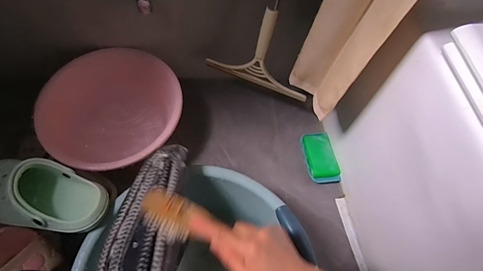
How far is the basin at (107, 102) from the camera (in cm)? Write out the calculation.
Opposite edges: (33, 108), (182, 108)
Physical size: about 34.9 cm
Size in pixels = 182 - 33 = 149 px
Focal length: about 290 px
Distance = focal length * physical size / size in pixels = 290 * 34.9 / 149 = 67.9 cm
